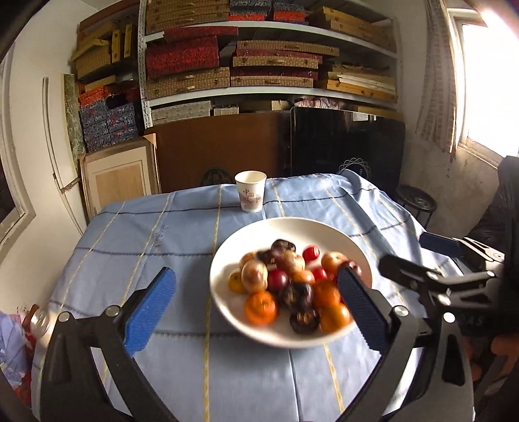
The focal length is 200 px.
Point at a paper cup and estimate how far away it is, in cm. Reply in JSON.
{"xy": [251, 180], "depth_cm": 47.9}
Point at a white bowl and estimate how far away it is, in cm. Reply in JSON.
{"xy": [303, 232], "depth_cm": 38.6}
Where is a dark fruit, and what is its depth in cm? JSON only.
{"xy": [303, 321], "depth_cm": 22.0}
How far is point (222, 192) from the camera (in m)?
0.56
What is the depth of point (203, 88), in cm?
99.3
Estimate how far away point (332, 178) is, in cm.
61.0
